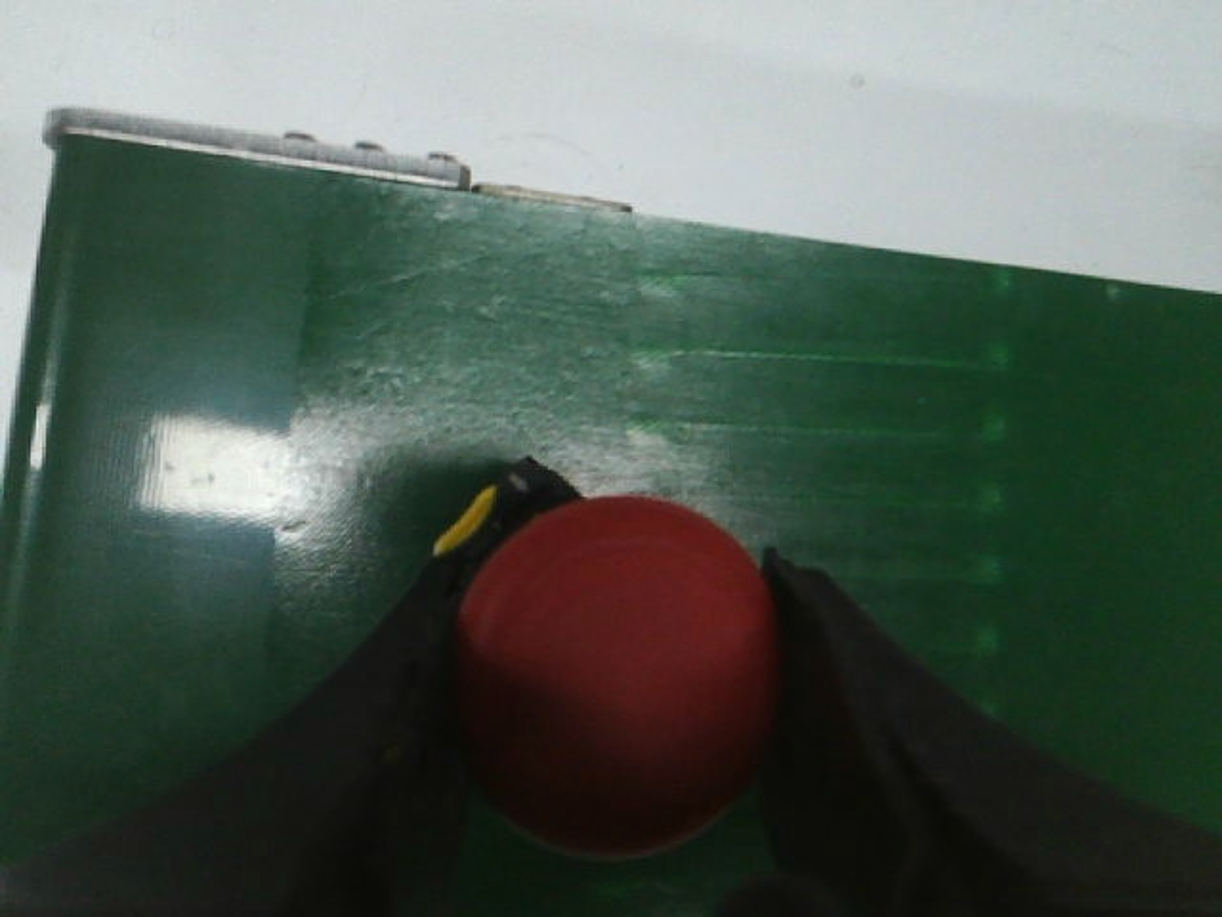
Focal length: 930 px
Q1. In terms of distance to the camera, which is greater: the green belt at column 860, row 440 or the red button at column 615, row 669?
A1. the green belt

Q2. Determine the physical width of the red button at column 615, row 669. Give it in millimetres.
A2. approximately 37 millimetres

